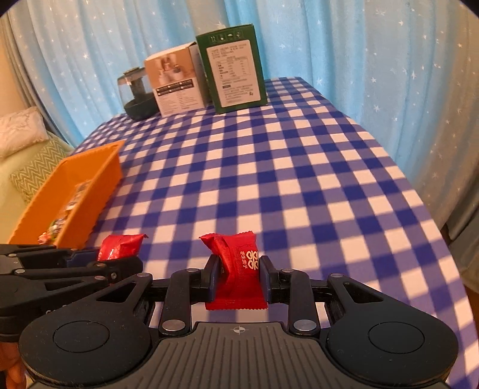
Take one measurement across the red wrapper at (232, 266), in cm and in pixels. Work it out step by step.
True size ~ 4.7 cm
Edges: (230, 235), (236, 309)
Apparent size = sqrt((236 - 230)**2 + (309 - 235)**2) = 74 px
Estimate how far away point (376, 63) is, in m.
0.538
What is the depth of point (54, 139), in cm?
100.9
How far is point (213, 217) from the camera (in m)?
0.283
